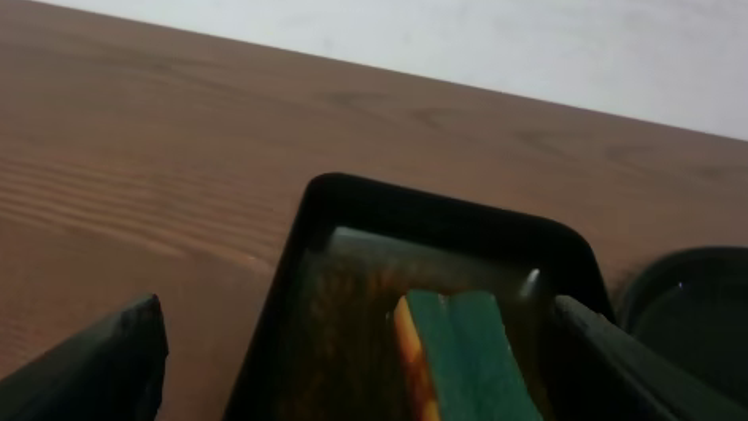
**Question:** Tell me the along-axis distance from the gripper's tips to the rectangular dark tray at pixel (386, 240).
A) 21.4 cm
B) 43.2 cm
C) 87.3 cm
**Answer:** A

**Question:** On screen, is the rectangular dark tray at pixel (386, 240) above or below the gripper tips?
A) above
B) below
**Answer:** A

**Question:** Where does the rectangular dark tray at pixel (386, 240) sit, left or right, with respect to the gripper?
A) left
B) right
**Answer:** B

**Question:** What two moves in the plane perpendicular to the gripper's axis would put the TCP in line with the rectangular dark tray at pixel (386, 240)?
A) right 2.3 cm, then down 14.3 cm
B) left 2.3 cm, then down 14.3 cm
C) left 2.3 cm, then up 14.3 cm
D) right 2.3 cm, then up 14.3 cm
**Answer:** A

